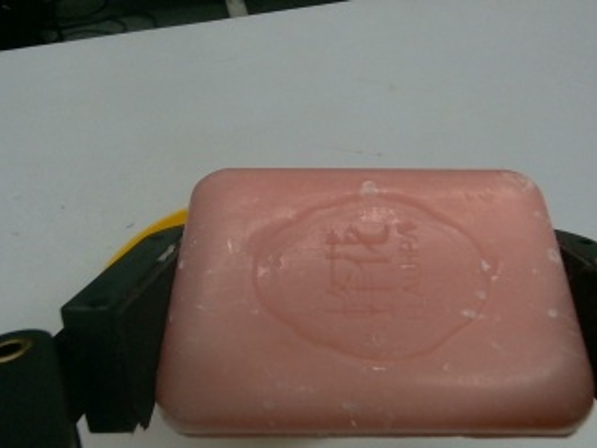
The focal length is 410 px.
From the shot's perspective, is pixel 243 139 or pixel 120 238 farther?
pixel 243 139

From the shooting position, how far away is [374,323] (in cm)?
7.0

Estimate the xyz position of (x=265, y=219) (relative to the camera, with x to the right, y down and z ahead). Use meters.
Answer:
(-0.006, -0.001, 0.080)

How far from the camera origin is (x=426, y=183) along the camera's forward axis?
0.270 ft

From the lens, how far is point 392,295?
2.85 inches

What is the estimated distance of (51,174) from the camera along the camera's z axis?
258 millimetres

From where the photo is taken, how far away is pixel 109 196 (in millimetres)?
249

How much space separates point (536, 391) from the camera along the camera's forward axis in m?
0.065

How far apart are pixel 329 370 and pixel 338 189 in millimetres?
35

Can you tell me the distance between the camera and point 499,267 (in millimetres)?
74

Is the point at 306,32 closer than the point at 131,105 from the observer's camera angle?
No

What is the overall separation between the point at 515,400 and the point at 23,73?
1.213ft

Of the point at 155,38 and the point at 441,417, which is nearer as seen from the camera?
the point at 441,417

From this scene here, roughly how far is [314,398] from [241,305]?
0.020 metres

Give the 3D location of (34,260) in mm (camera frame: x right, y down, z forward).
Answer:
(-142, 20, 227)

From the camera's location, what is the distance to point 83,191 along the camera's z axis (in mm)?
251

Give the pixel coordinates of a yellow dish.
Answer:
(155, 232)

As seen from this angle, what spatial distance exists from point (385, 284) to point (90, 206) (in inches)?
8.72
